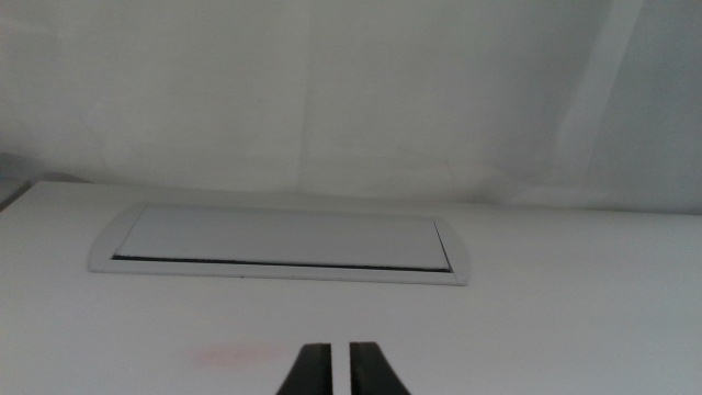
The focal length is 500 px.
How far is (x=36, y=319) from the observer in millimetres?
358

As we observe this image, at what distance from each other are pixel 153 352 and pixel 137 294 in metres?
0.07

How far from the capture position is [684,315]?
424mm

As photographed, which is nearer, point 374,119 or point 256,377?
point 256,377

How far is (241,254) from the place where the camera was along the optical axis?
1.477ft

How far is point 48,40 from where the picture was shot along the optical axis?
47.9 cm

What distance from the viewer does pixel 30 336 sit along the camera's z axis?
13.54 inches

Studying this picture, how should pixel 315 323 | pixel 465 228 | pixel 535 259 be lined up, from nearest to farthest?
pixel 315 323, pixel 535 259, pixel 465 228

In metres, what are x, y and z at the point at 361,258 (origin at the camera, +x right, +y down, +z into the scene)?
(0.010, 0.056, 0.460)

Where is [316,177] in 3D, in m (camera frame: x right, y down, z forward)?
(-0.038, -0.024, 0.564)

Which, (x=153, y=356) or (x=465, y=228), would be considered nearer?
(x=153, y=356)

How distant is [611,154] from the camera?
0.57 metres

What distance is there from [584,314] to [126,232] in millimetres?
413

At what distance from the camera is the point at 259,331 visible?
36.6 centimetres

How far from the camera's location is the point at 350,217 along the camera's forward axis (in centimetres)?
52.9

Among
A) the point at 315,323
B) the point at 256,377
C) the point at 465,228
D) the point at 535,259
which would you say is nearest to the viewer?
the point at 256,377

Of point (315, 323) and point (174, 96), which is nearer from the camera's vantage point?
point (315, 323)

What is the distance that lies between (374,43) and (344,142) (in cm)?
11.0

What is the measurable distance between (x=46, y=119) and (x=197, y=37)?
19.1 centimetres

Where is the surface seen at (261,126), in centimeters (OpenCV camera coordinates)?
(-9.4, -7.6, 52.8)

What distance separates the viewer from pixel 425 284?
1.426 ft

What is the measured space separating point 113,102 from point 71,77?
0.04m

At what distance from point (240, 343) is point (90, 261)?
165 millimetres
